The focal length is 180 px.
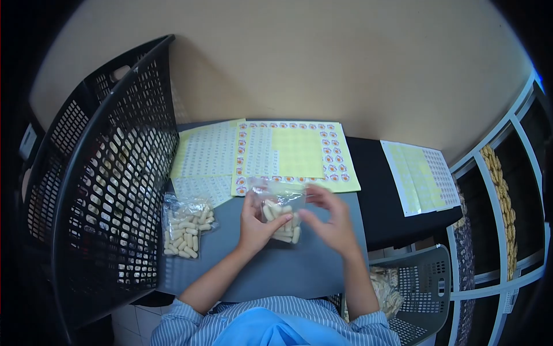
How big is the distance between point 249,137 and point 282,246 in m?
0.310

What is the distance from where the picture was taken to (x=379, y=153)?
626mm

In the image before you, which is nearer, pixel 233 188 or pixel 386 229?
pixel 233 188

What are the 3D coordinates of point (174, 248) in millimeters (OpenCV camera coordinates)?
(-240, 144, 307)

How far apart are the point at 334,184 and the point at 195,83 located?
0.461 meters

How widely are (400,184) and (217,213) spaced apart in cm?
61.0

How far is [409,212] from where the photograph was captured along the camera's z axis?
515 mm

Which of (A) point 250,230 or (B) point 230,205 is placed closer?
(A) point 250,230

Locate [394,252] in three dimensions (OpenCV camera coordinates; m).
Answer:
(1.059, 0.691, 1.395)

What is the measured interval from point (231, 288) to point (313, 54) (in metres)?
0.667

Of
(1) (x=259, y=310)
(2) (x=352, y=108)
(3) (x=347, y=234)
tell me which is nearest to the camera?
(1) (x=259, y=310)

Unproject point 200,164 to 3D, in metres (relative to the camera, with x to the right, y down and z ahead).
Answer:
(-0.232, -0.046, 0.438)

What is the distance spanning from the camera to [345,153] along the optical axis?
49.4 cm

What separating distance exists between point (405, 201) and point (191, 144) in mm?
736

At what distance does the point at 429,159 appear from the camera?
0.658 metres

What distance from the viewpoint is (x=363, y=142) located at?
0.653 metres

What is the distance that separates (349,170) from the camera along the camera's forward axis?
1.535 ft

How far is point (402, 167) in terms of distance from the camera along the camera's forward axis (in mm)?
600

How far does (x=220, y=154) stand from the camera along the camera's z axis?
1.497 feet

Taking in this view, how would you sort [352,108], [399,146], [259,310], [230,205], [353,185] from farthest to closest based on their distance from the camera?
[399,146]
[352,108]
[353,185]
[230,205]
[259,310]

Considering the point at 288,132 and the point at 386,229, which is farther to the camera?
the point at 386,229

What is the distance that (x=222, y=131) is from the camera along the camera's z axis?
1.611 feet

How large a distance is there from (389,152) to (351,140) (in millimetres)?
170
